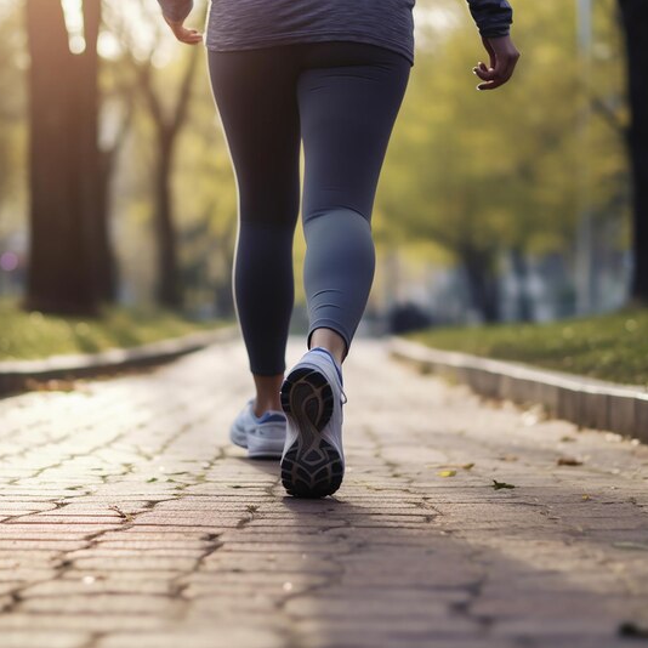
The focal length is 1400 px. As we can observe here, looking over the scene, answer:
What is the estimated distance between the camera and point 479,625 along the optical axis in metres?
2.60

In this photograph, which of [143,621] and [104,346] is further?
[104,346]

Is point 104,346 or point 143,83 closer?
point 104,346

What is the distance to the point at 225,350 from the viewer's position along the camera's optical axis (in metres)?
25.3

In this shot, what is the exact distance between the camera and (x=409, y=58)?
445cm

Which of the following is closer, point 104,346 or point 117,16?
point 104,346

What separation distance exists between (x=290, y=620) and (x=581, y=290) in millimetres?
32202

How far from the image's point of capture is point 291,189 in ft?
15.9

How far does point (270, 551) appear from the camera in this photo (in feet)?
10.9

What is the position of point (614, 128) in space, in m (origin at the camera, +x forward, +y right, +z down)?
(26.69, 5.51, -3.72)

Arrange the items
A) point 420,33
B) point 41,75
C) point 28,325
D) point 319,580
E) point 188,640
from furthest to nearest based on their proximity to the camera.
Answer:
point 420,33, point 41,75, point 28,325, point 319,580, point 188,640

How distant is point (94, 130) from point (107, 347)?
23.1 feet

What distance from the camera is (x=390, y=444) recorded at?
21.1ft

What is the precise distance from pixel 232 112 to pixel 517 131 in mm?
26744

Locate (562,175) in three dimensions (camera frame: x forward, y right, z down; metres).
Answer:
(31.42, 5.33, -3.32)

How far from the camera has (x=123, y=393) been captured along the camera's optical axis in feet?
33.4

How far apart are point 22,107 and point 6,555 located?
3211 cm

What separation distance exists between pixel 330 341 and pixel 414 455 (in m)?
1.85

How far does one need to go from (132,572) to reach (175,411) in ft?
17.7

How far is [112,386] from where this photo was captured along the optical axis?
11.3 m

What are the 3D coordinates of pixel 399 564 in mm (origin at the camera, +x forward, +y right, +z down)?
(3171, 172, 546)

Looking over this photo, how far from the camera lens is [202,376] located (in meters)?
14.0

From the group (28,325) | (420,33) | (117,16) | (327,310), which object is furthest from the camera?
(420,33)
